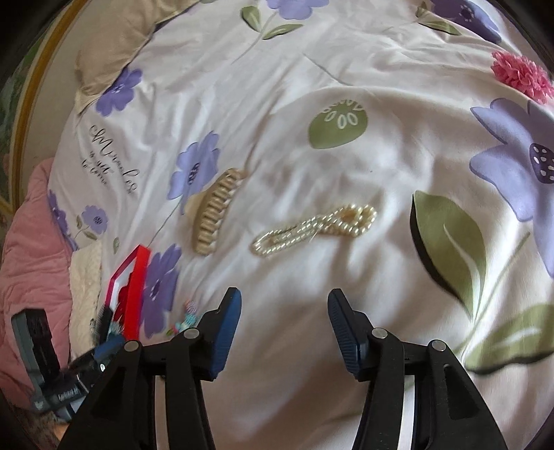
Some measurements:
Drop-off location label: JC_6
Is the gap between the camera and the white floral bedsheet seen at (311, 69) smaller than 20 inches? yep
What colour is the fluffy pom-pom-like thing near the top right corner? It is pink.
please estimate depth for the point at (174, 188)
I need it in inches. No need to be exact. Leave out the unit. 16
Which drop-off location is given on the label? The drop-off location is JC_6.
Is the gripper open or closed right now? The gripper is open, with a clear gap between its two fingers.
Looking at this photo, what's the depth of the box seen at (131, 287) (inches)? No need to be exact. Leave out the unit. 12
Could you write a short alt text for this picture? A black two-fingered gripper hovers over a floral-patterned sheet with a beaded loop and a few other small items lying on it.
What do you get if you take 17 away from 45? 28
